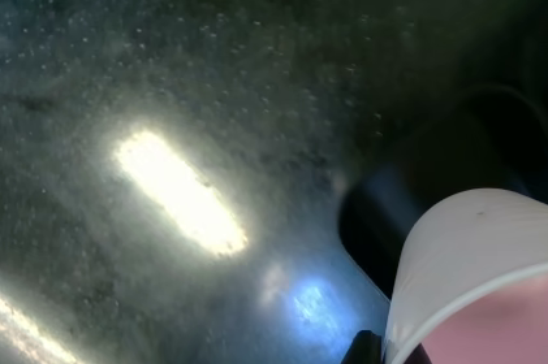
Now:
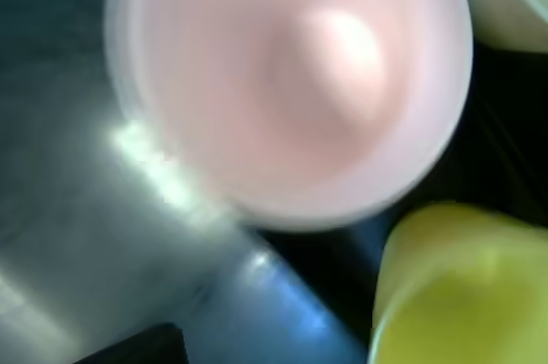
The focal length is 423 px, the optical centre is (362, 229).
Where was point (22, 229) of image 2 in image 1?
[168, 324]
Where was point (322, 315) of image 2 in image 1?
out of view
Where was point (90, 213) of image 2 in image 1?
[230, 309]
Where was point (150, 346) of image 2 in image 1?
on the gripper
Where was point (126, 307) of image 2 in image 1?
out of view
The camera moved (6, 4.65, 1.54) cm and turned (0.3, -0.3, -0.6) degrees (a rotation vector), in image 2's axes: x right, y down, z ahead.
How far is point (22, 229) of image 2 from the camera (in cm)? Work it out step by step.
Same point in image 1: (168, 324)
Lens distortion: small
With the camera's turn undone = (168, 324) rotated by (-0.3, 0.3, 0.6) degrees = (169, 324)
Shift in x = 169 - 22 = 147 px
Pixels from centre = 169 - 362 = -193 px
Depth = (focal length * move right - pixels from centre * move ahead) / shift = (423 * 6 - (-193) * 1.54) / 147 = (2538 - (-297.22)) / 147 = 2835.22 / 147 = 19.3 cm
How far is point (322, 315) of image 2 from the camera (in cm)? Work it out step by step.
Same point in image 1: out of view, so can't triangulate
Depth ≈ 21.0 cm
